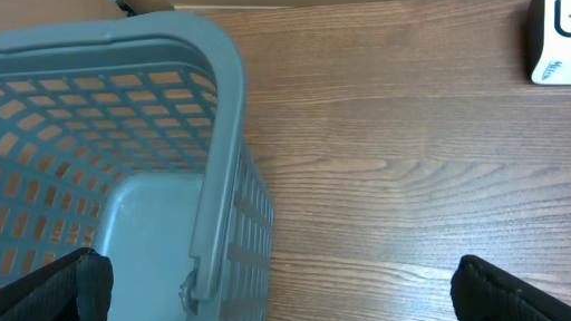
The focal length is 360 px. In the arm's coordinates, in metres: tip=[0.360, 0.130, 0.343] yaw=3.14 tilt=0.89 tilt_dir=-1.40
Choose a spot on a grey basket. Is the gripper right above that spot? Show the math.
Grey basket: at (74, 118)
Where the gripper would land: (342, 295)
Gap right in the image: about -0.244 m
Gap up in the image: about 0.160 m
Image right, in the arm's axes = (cos(yaw), sin(yaw)) = (cos(3.14), sin(3.14)) = (-1.000, 0.002)
Image up, in the arm's axes = (-sin(yaw), cos(yaw)) = (-0.002, -1.000)
Move = gap right * image right + gap up * image up = -0.244 * (-1.000, 0.002) + 0.160 * (-0.002, -1.000) = (0.244, -0.160) m
Target = tip + move = (0.360, 0.130) + (0.244, -0.160) = (0.604, -0.030) m
Length of the move = sqrt(0.244^2 + (-0.160)^2) = 0.292 m
Lined up (within 0.02 m)? 0.292 >= 0.02, so no
